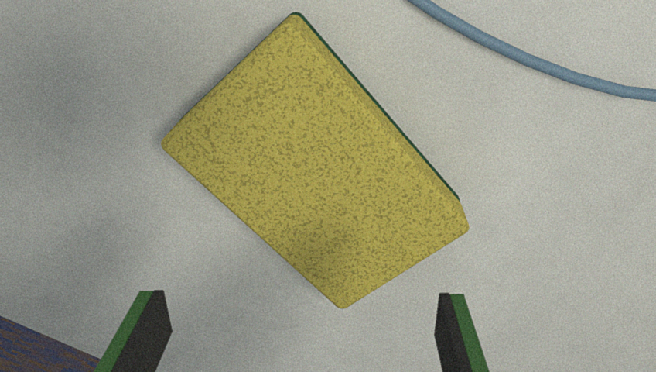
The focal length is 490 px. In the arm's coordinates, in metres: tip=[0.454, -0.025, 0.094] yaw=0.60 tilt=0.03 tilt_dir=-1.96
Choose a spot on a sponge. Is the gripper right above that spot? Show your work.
Sponge: at (316, 167)
Where the gripper would land: (321, 168)
Offset right in the image ≈ -0.002 m
Offset up in the image ≈ 0.000 m
Image right, in the arm's axes = (cos(yaw), sin(yaw)) = (cos(0.60), sin(0.60)) = (0.825, 0.565)
Image up, in the arm's axes = (-sin(yaw), cos(yaw)) = (-0.565, 0.825)
Move = offset right × image right + offset up × image up = -0.002 × (0.825, 0.565) + 0.000 × (-0.565, 0.825) = (-0.002, -0.001) m
New position = tip + move = (0.454, -0.025) + (-0.002, -0.001) = (0.452, -0.026) m
Length of the move = √((-0.002)² + (-0.001)²) = 0.002 m
Lined up (within 0.02 m)? 0.002 < 0.02, so yes
